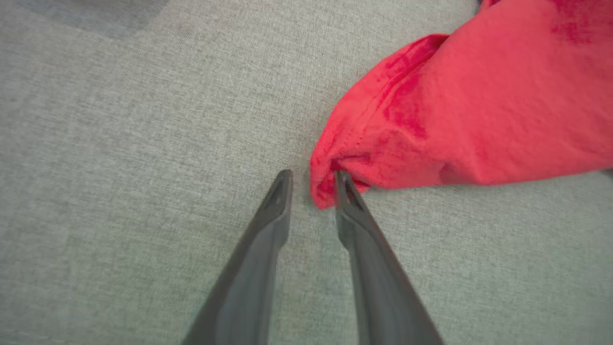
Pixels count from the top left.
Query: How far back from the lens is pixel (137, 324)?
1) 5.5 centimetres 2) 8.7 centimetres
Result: 2
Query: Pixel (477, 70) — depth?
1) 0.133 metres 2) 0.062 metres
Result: 1
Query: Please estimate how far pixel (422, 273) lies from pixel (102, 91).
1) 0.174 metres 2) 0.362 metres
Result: 1
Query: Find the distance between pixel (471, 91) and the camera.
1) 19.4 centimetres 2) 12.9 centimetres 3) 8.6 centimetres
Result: 2
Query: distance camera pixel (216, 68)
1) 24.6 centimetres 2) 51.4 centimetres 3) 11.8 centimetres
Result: 3
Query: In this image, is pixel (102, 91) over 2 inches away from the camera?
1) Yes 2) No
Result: 1
